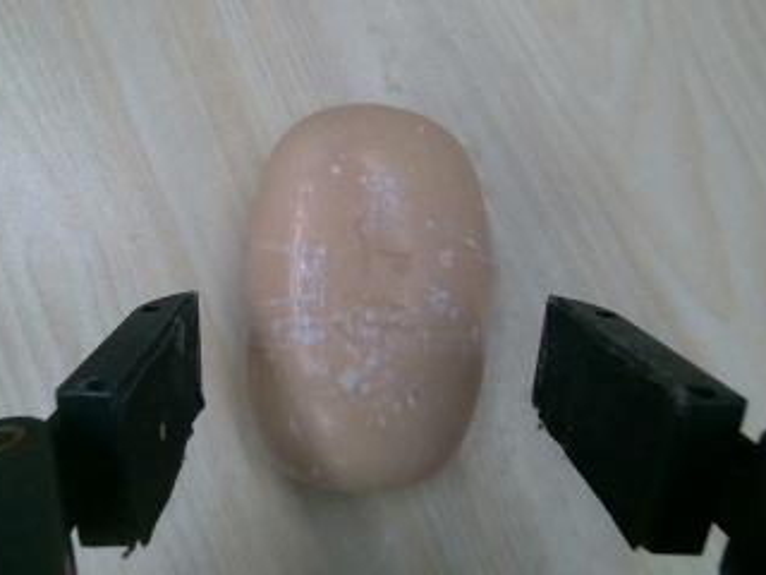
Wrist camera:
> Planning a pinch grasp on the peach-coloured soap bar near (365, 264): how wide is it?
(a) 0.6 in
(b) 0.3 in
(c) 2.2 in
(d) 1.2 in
(c)
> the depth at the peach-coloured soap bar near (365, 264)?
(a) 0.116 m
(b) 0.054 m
(a)
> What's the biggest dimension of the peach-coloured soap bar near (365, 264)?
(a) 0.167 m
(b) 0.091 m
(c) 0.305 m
(b)
